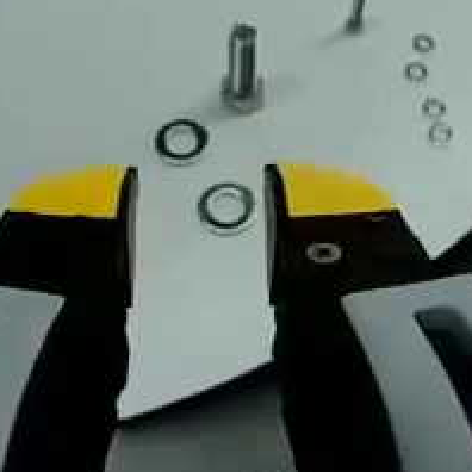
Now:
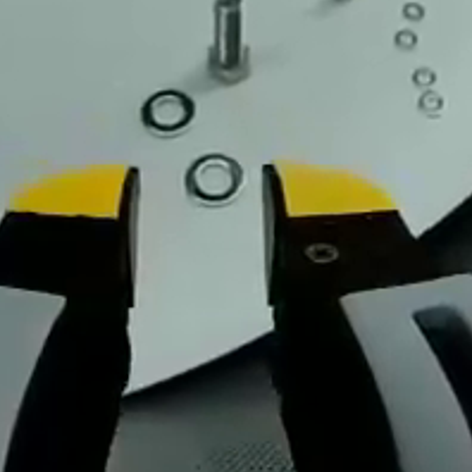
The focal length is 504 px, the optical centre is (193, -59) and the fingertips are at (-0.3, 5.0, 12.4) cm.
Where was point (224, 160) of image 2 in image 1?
[236, 189]
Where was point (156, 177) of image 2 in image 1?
[167, 202]
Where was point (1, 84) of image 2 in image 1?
[15, 108]
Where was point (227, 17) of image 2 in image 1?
[242, 49]
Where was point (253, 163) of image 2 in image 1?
[259, 174]
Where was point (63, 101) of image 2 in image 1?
[77, 126]
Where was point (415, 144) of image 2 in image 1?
[426, 173]
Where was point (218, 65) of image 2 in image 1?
[231, 95]
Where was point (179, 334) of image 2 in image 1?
[189, 355]
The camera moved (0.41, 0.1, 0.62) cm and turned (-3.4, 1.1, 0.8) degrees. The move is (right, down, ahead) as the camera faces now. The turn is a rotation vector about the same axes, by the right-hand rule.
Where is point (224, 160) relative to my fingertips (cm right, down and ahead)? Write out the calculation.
Same point in image 1: (236, 189)
Lens distortion: too large to triangulate
Depth ≈ 29.3 cm
Right of the camera ≈ 1.9 cm
Down from the camera ≈ 13.6 cm
Offset = (right, down, depth) - fingertips = (1.9, 13.6, 29.3) - (-0.3, 5.0, 12.4) = (2.2, 8.6, 16.9) cm
Between the fingers? no
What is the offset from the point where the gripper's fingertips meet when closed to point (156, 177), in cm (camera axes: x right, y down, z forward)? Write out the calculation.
Same point in image 1: (167, 202)
Lens distortion: too large to triangulate
Depth ≈ 28.6 cm
Right of the camera ≈ -2.3 cm
Down from the camera ≈ 14.5 cm
Offset = (right, down, depth) - fingertips = (-2.3, 14.5, 28.6) - (-0.3, 5.0, 12.4) = (-2.0, 9.5, 16.2) cm
Between the fingers? no
